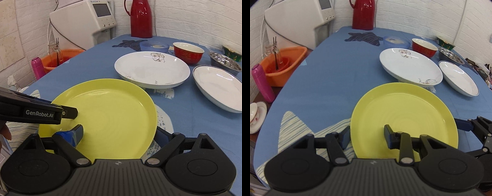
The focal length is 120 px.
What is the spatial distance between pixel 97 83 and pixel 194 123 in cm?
17.9

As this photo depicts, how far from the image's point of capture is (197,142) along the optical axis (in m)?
0.072

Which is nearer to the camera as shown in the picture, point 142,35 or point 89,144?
point 89,144

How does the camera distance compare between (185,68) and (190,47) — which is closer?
(185,68)

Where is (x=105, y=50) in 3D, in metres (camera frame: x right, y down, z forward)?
(-0.062, -0.199, 0.475)

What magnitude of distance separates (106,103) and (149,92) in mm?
97

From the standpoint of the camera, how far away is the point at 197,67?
256mm

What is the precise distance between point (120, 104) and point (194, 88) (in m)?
0.181

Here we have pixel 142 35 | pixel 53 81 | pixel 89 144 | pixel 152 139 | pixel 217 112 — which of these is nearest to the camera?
pixel 152 139

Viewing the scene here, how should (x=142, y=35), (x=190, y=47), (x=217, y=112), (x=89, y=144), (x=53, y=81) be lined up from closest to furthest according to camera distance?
(x=89, y=144)
(x=217, y=112)
(x=53, y=81)
(x=190, y=47)
(x=142, y=35)

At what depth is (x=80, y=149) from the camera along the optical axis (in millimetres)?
132

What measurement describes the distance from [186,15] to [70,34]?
775 millimetres

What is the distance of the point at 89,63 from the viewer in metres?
0.373

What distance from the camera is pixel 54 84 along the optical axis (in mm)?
293

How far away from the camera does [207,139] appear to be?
0.237ft

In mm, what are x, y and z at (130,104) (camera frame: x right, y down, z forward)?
(13, 9, 179)

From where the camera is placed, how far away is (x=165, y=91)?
238mm

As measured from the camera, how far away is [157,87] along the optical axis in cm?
21.2

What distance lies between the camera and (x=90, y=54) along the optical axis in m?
0.445

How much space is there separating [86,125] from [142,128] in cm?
7.6

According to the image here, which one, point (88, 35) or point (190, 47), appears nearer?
point (190, 47)

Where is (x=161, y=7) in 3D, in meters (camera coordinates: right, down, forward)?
(0.259, -0.565, 0.571)

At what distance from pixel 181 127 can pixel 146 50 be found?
267 millimetres
